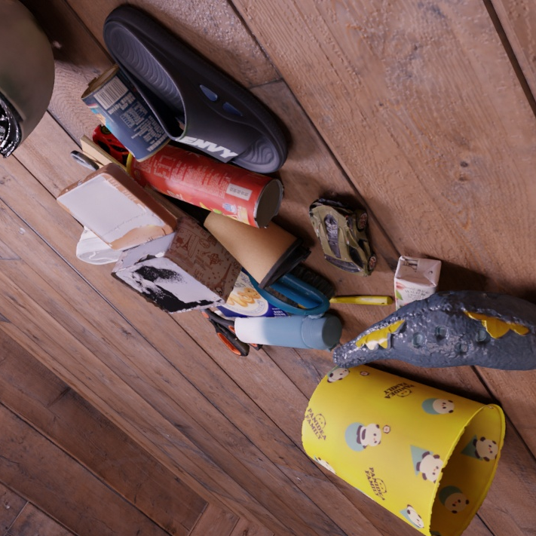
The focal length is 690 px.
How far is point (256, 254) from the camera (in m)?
0.938
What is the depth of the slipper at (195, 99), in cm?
82.0
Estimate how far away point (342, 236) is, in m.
0.878
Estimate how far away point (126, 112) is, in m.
0.854
